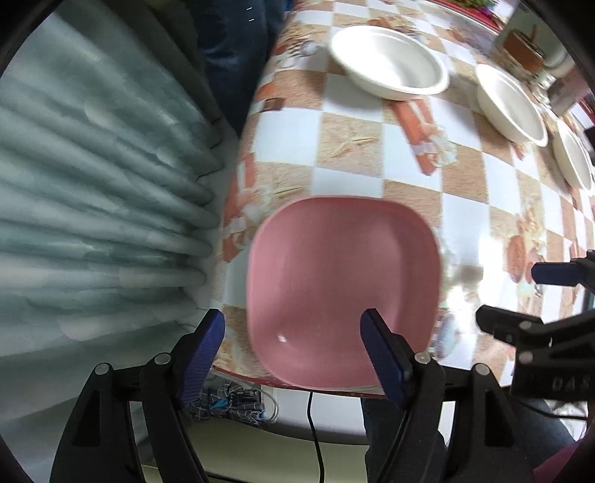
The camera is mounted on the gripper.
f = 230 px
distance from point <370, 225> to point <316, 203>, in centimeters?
My estimate is 4.5 centimeters.

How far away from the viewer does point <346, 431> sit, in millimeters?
Somewhere near 621 millimeters.

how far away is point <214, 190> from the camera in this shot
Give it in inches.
It's 32.8 inches away.

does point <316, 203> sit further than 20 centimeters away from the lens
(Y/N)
N

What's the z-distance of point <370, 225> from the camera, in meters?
Point <370, 225> sits about 0.170 meters away.

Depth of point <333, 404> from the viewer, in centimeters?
I'd estimate 64.4 centimeters.

